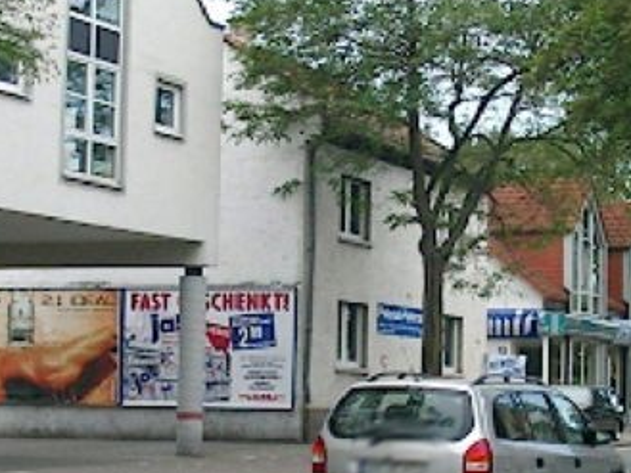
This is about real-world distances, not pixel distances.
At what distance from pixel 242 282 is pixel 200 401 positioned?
22.9 feet

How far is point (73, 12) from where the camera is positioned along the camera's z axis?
26.6 m

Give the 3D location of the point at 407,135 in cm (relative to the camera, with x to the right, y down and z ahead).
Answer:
(213, -235, 3652)

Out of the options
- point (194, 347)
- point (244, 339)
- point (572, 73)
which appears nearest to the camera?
point (572, 73)

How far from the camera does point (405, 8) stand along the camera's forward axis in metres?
30.9

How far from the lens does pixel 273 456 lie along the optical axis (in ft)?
98.6

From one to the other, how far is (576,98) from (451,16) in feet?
37.6

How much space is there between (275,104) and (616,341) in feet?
83.6

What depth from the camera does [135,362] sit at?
120ft

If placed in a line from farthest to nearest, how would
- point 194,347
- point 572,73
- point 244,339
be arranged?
point 244,339 > point 194,347 > point 572,73

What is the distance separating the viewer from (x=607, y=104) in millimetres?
17685

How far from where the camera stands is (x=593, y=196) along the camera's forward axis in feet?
175

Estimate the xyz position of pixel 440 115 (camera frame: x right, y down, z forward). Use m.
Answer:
(2.57, -2.49, 32.54)

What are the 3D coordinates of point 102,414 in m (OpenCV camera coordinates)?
(-5.11, 4.28, 36.90)

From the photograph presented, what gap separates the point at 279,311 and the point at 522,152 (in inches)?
257

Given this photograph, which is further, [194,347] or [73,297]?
[73,297]

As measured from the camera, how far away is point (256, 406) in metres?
35.5

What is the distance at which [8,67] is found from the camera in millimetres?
24310

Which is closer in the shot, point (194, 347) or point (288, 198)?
point (194, 347)

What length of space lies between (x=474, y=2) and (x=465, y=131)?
3.71 metres

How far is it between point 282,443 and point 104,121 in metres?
10.3

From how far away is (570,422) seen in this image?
1552 cm
